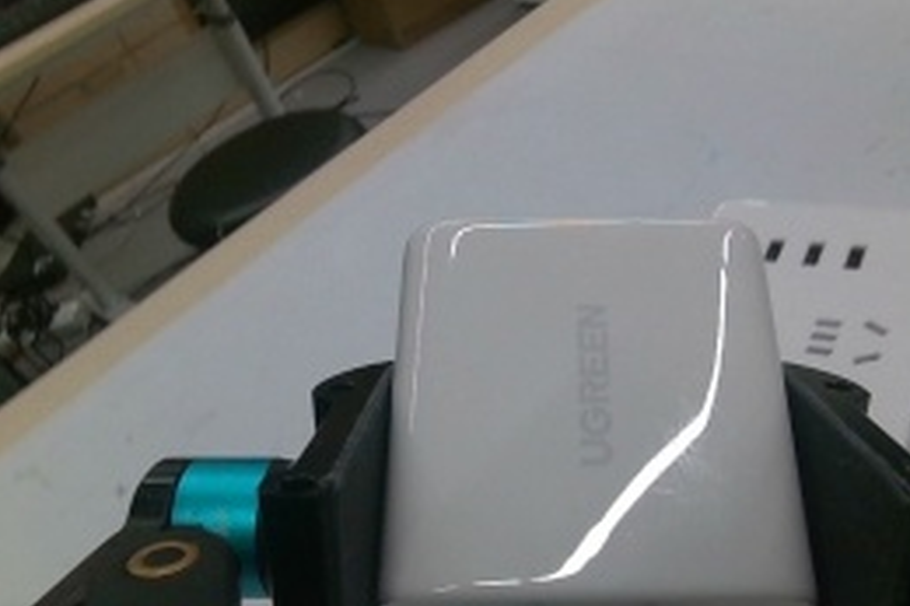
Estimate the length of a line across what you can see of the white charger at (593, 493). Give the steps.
Real size ≈ 3.9 cm
Endpoints: (390, 493), (796, 493)
Size in pixels = 796 − 390 = 406 px
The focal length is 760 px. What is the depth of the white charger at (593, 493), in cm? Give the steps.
Depth = focal length × real size / size in pixels = 760 × 3.9 / 406 = 7.3 cm
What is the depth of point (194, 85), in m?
1.703
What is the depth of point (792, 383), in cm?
8.0
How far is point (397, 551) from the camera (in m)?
0.071
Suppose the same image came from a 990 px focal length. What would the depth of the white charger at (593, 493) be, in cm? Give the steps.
Depth = focal length × real size / size in pixels = 990 × 3.9 / 406 = 9.5 cm
